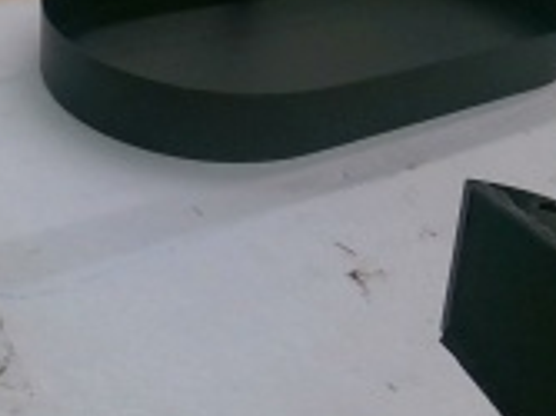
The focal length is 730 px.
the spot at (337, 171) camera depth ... 291mm
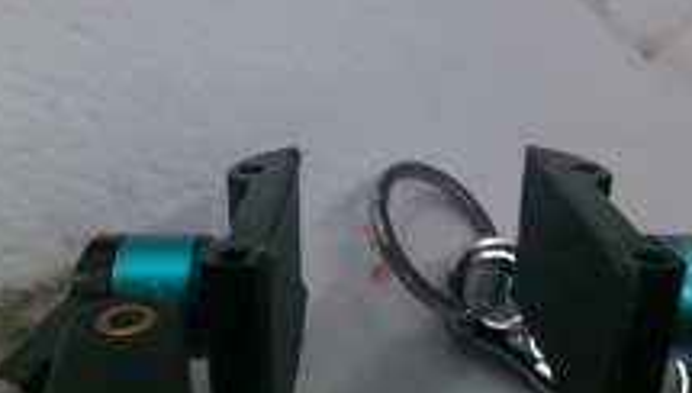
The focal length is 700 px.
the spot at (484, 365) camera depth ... 122mm
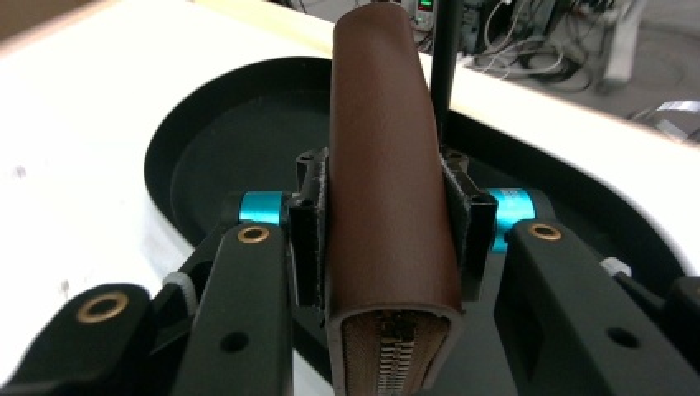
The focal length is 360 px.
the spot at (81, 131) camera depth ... 279mm
